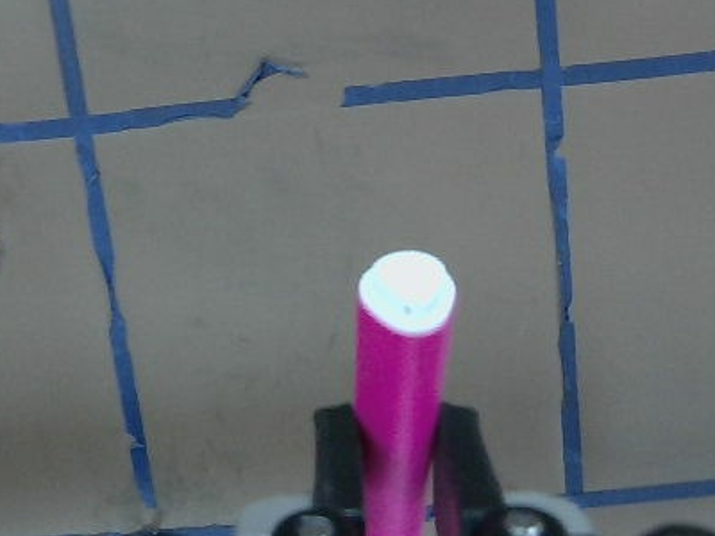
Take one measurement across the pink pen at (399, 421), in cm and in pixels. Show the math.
True size ≈ 1.3 cm
Edge pixels: (359, 419), (435, 424)
Apparent size = √((435 − 359)² + (424 − 419)²) = 76 px
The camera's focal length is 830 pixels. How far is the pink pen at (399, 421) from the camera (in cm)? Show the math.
Depth = focal length × true size / apparent size = 830 × 1.3 / 76 = 14.2 cm
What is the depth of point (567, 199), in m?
0.427
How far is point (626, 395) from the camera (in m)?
0.448
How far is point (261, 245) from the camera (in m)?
0.435
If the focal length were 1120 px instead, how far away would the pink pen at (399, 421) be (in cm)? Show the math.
Depth = focal length × true size / apparent size = 1120 × 1.3 / 76 = 19.2 cm
